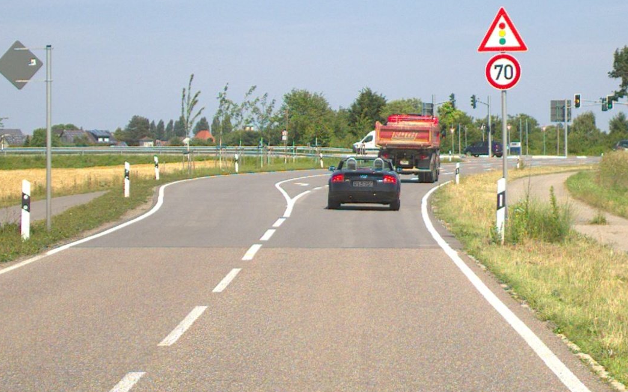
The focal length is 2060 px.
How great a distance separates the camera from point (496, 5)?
3314cm

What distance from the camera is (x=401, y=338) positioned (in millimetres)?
16065

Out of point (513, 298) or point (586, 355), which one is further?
point (513, 298)

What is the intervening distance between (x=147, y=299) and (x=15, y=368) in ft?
19.3

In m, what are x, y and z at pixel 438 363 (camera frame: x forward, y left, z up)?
(14.30, -0.87, -1.16)

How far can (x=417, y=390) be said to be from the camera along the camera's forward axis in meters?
12.7

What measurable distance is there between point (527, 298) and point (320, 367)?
6498mm

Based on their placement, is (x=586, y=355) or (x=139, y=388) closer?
(x=139, y=388)

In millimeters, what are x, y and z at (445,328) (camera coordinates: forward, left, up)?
(17062, -1089, -1088)

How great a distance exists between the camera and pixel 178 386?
1277 centimetres

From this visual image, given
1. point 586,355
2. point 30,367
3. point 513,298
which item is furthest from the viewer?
point 513,298

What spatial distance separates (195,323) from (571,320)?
10.5 ft

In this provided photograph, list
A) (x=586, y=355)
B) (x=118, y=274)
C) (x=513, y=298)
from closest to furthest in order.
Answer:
(x=586, y=355), (x=513, y=298), (x=118, y=274)

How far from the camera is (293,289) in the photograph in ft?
70.6

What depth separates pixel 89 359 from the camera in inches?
576

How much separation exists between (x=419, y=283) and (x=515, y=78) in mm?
11479

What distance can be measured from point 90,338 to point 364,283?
21.8 ft

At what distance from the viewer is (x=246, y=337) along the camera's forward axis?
16.2 metres

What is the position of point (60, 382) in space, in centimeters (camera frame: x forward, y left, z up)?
(1311, 160, -117)

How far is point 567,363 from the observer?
14321mm

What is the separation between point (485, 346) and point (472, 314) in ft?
9.82

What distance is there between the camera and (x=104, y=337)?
16268 mm

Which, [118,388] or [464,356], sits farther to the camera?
[464,356]
